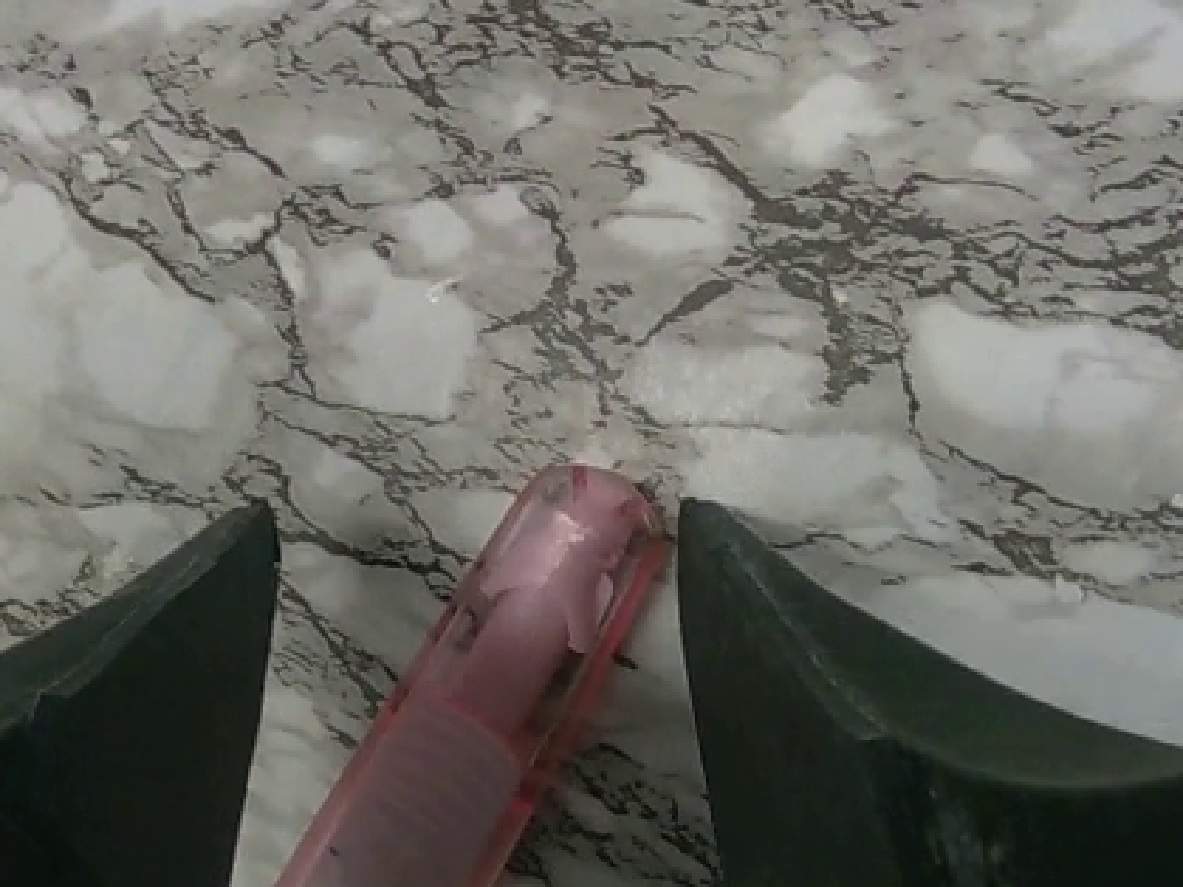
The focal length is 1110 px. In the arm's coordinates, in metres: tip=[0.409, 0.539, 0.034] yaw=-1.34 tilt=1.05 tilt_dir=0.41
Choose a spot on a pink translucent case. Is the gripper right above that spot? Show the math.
Pink translucent case: at (453, 803)
Spot straight below the gripper: (481, 535)
Error right in the picture ≈ -0.003 m
Error up in the picture ≈ -0.035 m
Picture right, in the arm's axes = (cos(yaw), sin(yaw)) = (cos(-1.34), sin(-1.34)) = (0.229, -0.973)
Picture up, in the arm's axes = (-sin(yaw), cos(yaw)) = (0.973, 0.229)
Move = error right * picture right + error up * picture up = -0.003 * (0.229, -0.973) + (-0.035) * (0.973, 0.229) = (-0.035, -0.005) m
Goal = tip + move = (0.409, 0.539) + (-0.035, -0.005) = (0.374, 0.534) m
Distance to move = sqrt((-0.035)^2 + (-0.005)^2) = 0.035 m
Lined up (within 0.02 m)? 0.035 >= 0.02, so no
